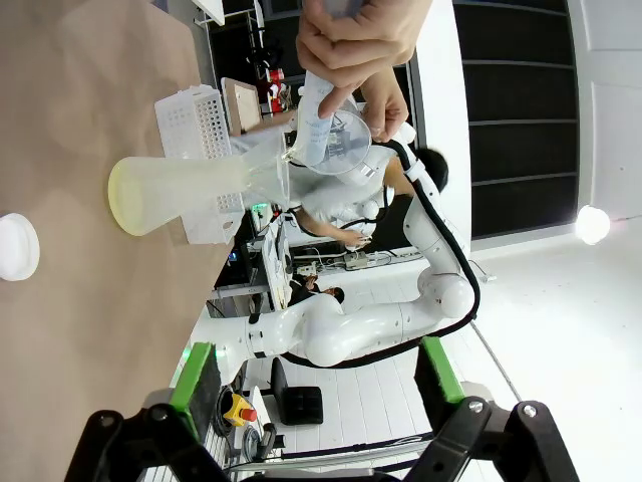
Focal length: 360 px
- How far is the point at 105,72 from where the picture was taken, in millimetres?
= 382
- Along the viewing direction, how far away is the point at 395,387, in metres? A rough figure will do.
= 3.12
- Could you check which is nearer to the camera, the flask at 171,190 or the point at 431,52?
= flask at 171,190
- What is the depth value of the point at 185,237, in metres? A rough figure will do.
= 0.63
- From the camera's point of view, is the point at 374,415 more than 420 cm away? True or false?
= false
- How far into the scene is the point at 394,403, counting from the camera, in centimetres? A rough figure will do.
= 294
